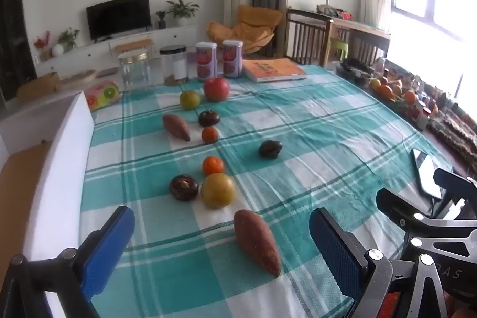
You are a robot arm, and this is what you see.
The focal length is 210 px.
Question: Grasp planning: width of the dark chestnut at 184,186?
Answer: That'd be about 4.3 cm.

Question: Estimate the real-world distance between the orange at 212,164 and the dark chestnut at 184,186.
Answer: Roughly 5.9 cm.

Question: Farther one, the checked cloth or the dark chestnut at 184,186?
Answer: The dark chestnut is the farther one.

